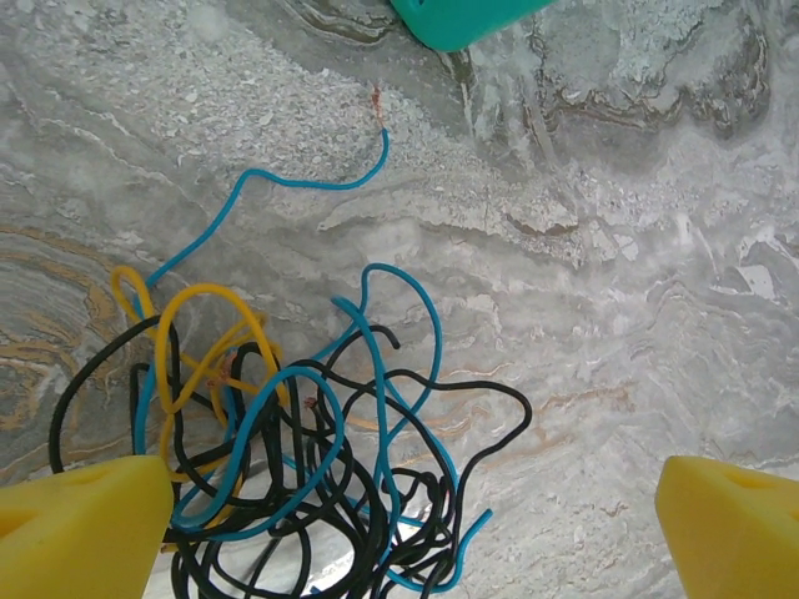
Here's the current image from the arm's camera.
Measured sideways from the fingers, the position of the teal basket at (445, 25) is 11 millimetres to the right.
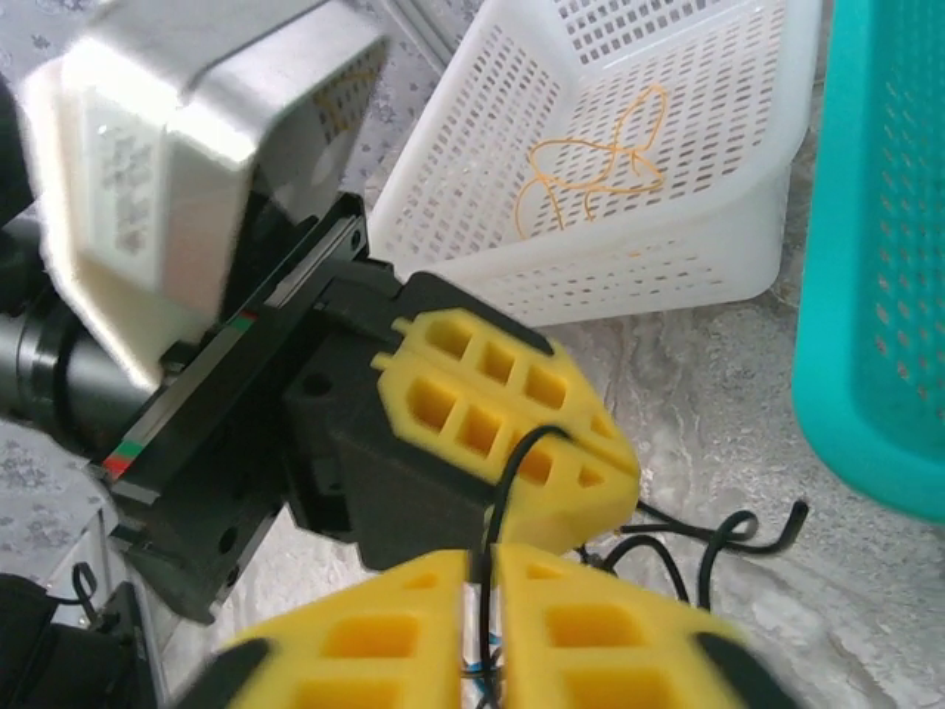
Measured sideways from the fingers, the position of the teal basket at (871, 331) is 105 millimetres to the right.
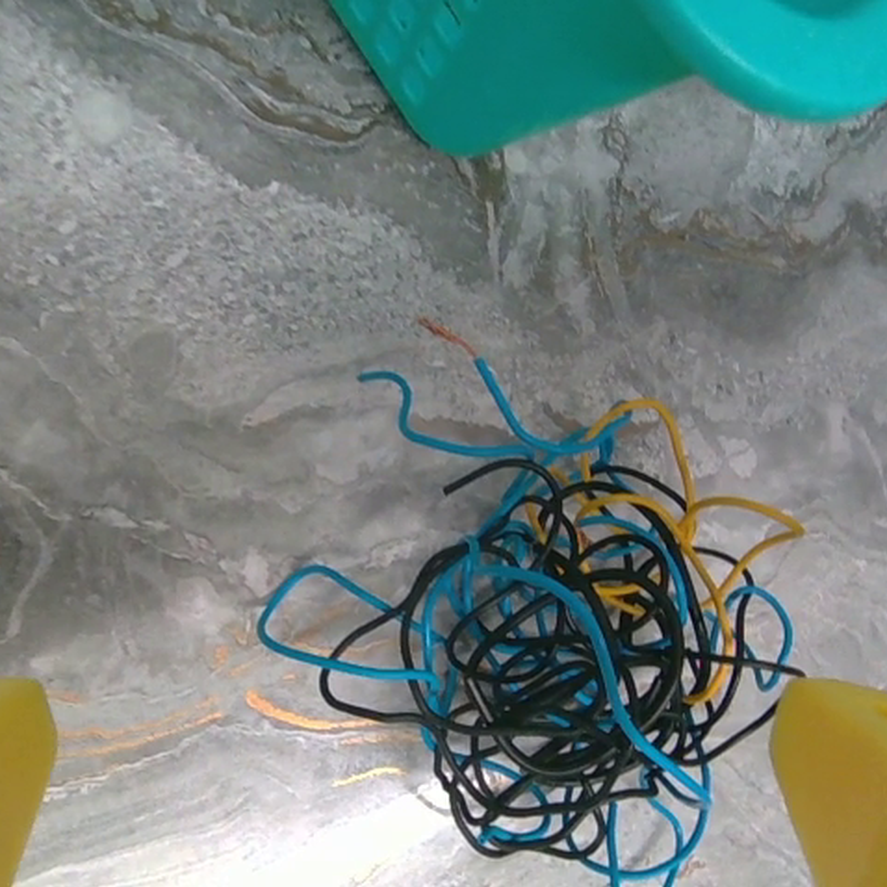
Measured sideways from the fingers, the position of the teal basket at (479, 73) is 13 millimetres to the right.
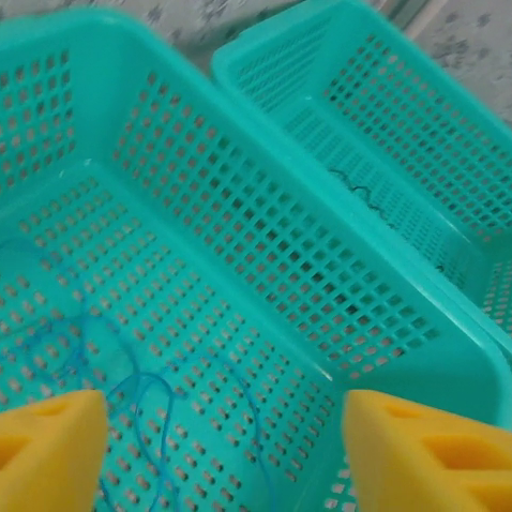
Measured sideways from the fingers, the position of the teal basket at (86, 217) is 99 millimetres to the left.
